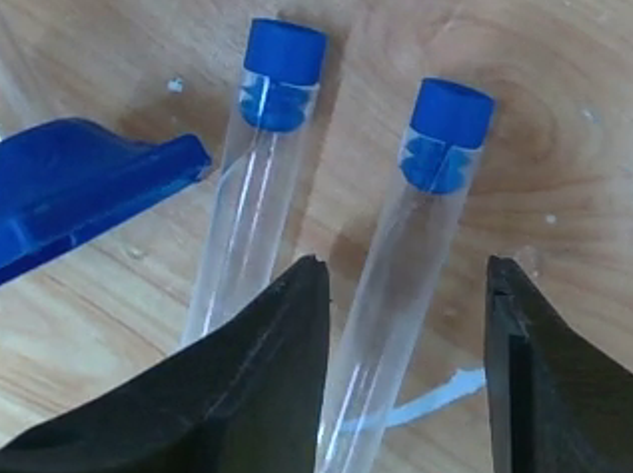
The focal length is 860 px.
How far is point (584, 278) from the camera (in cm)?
15.3
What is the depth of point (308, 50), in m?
0.140
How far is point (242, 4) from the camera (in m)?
0.148
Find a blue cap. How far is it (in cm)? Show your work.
Location: (288, 46)
Opposite edges: (248, 44), (323, 60)
Span in the image = √((323 - 248)² + (60 - 44)²) = 77 px
True span ≈ 1.2 cm
Distance from the camera = focal length · true span / span in the image = 860 · 1.2 / 77 = 13.4 cm
